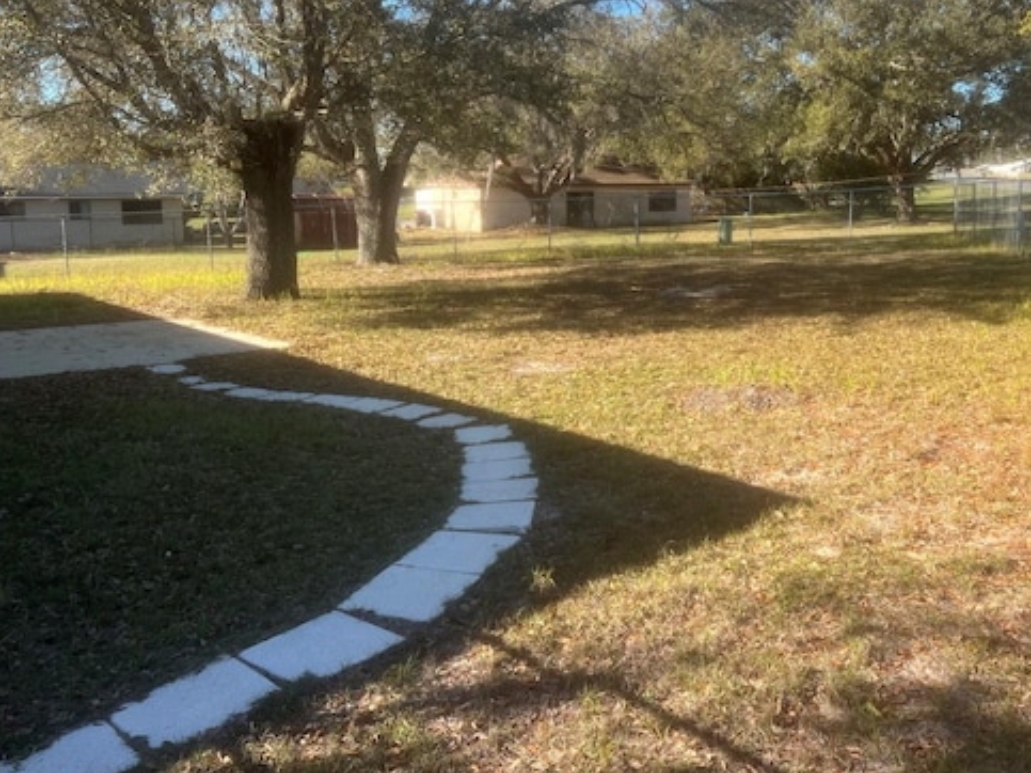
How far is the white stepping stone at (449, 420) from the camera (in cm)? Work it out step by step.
Edge pixels: (417, 424), (474, 420)
Real span: about 37.7 cm
Span in pixels = sqrt((474 - 417)^2 + (424 - 420)^2) = 57 px
Focal length: about 920 px
Distance from the camera = focal length * real span / span in pixels = 920 * 37.7 / 57 = 608.5 cm
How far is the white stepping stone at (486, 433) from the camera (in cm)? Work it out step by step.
Edge pixels: (455, 437), (510, 430)
Real span: about 34.8 cm
Span in pixels = sqrt((510 - 455)^2 + (437 - 430)^2) = 55 px
Distance from the camera = focal length * real span / span in pixels = 920 * 34.8 / 55 = 582.1 cm
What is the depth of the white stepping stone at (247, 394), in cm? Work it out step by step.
Edge pixels: (226, 392), (274, 396)
Real span: about 36.0 cm
Span in pixels = sqrt((274 - 226)^2 + (396 - 392)^2) = 48 px
Distance from the camera = focal length * real span / span in pixels = 920 * 36.0 / 48 = 690.0 cm
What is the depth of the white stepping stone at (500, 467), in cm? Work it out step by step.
Edge pixels: (462, 472), (531, 467)
Real span: about 37.0 cm
Span in pixels = sqrt((531 - 462)^2 + (472 - 467)^2) = 69 px
Distance from the camera = focal length * real span / span in pixels = 920 * 37.0 / 69 = 493.3 cm
